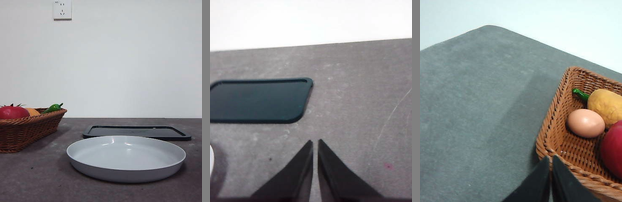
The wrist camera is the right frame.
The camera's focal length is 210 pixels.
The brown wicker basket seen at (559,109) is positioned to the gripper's right.
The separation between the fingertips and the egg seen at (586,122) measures 19.8 centimetres.
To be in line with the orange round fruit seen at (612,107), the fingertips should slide 9.9 centimetres right.
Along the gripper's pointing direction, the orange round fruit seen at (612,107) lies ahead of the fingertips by 21.9 centimetres.
